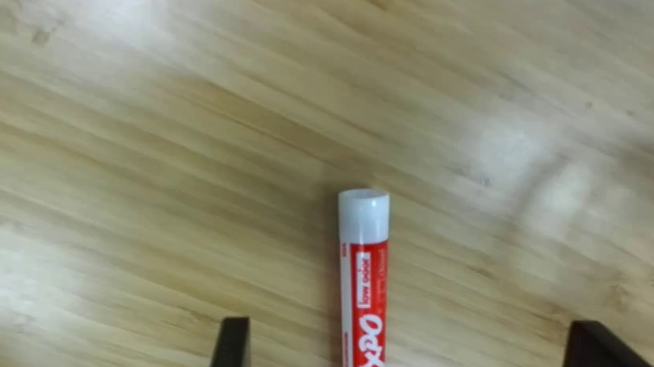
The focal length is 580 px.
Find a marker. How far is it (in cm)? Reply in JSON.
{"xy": [363, 204], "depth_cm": 20.1}
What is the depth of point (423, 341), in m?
0.24
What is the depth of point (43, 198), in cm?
20.4
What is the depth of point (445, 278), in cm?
23.5
